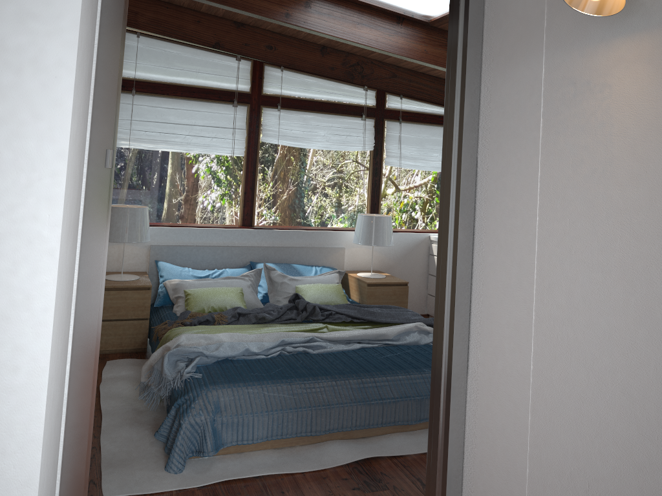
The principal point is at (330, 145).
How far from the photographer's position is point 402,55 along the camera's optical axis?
182 inches

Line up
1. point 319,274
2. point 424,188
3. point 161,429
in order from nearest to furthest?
point 161,429
point 319,274
point 424,188

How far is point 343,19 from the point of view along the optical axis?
4424mm

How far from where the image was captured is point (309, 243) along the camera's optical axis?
5557 mm

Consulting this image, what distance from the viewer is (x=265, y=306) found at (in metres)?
4.17

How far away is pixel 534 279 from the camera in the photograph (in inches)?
49.7

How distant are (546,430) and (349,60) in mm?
5014

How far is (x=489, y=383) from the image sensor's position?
138 cm

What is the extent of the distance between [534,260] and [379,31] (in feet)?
11.4

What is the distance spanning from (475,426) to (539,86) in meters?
0.86

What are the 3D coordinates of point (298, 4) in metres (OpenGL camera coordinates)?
(-0.25, 1.08, -4.29)

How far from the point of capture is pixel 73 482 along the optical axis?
1.11 m

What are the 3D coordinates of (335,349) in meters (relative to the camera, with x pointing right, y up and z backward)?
(0.03, -1.32, -3.67)

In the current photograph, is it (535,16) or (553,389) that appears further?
(535,16)

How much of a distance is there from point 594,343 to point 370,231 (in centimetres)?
423

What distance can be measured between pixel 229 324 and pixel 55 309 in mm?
3588

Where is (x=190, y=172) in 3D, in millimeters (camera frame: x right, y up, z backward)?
(-1318, -247, -5290)

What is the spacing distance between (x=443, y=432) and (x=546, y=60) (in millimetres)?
969

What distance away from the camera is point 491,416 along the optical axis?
1362 millimetres

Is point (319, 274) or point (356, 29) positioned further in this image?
point (319, 274)

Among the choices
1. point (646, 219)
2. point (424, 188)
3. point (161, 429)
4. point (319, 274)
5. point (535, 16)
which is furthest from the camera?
point (424, 188)

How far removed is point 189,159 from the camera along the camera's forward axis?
17.4 feet

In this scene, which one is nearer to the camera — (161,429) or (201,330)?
(161,429)
